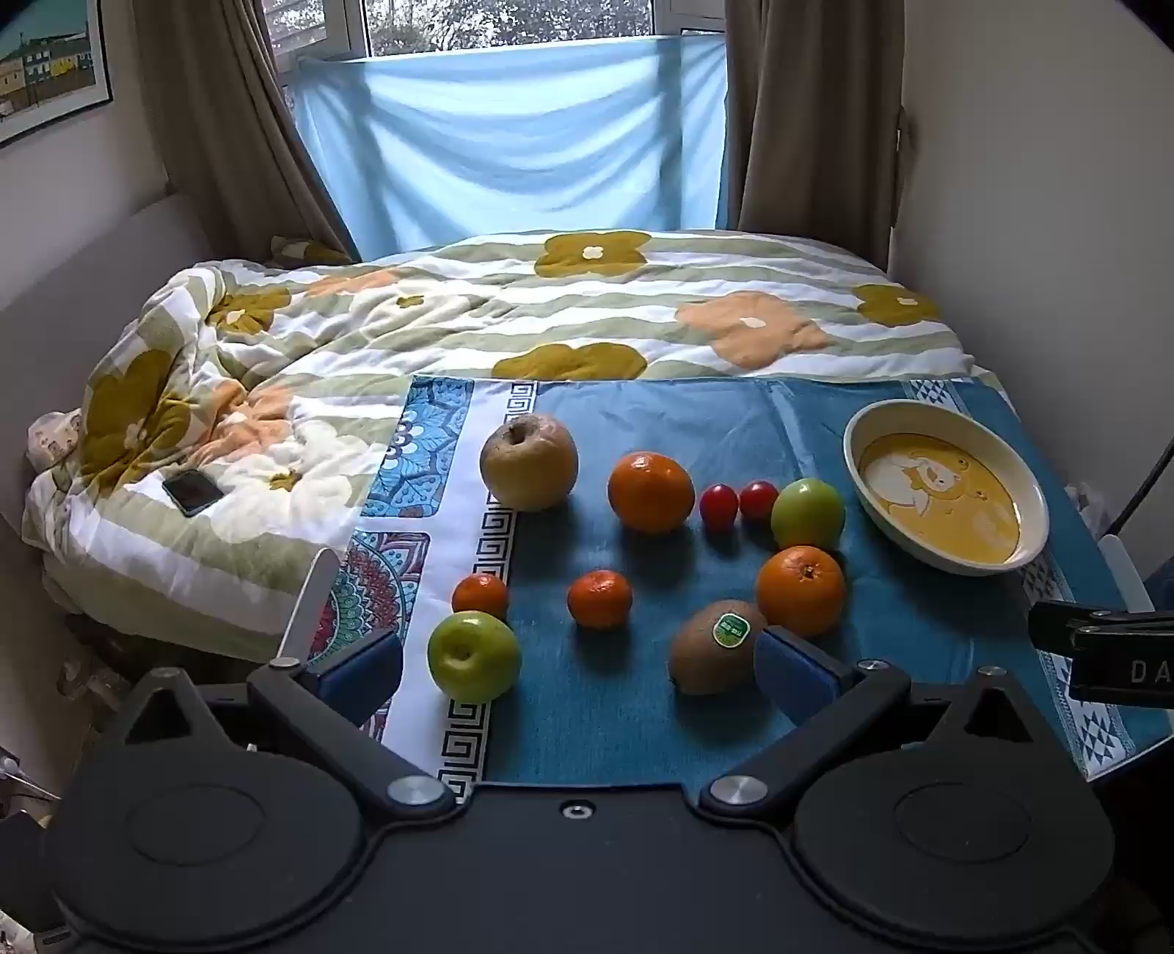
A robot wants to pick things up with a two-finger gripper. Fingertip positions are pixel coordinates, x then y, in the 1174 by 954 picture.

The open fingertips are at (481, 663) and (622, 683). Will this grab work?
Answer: No

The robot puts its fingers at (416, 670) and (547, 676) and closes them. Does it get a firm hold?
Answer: Yes

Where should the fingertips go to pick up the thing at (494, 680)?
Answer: [[422, 694], [536, 645]]

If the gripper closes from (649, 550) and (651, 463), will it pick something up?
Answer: Yes

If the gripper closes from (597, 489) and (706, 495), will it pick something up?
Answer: Yes

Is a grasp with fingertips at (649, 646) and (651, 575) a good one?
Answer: No

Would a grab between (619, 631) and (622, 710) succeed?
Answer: No

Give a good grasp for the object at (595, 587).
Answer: [[590, 565], [602, 658]]

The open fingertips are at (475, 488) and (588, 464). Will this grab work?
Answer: Yes

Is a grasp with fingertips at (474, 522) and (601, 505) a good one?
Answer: No

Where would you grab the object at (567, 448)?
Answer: [[473, 473], [586, 458]]

